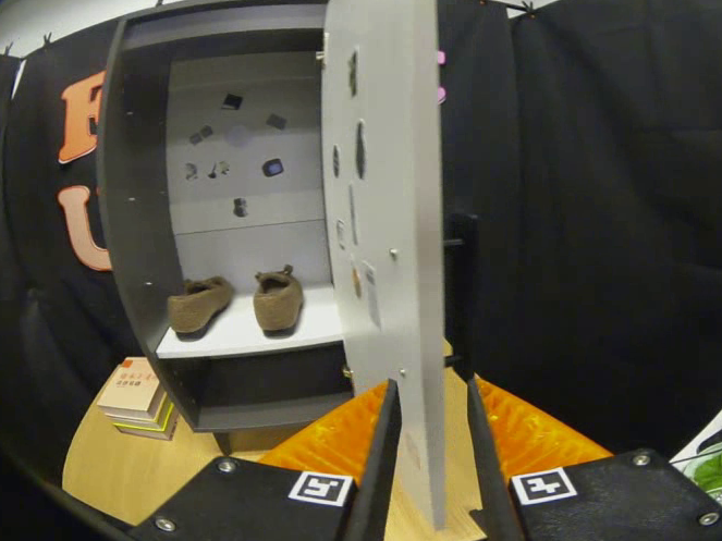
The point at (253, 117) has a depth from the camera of 69.7 centimetres.
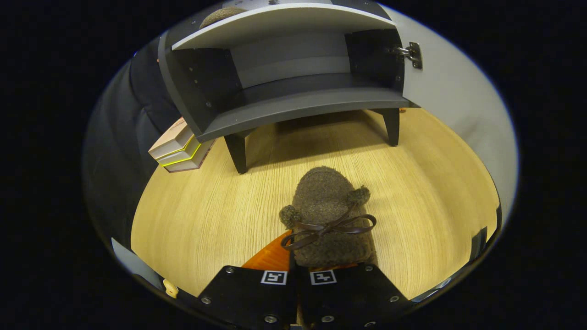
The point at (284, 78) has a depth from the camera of 36.0 centimetres.
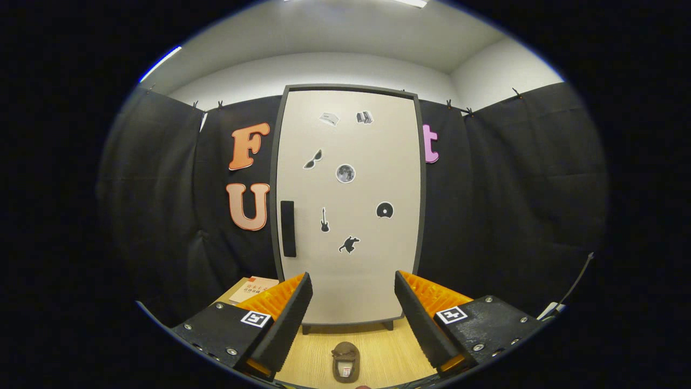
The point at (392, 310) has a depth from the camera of 40.6 centimetres.
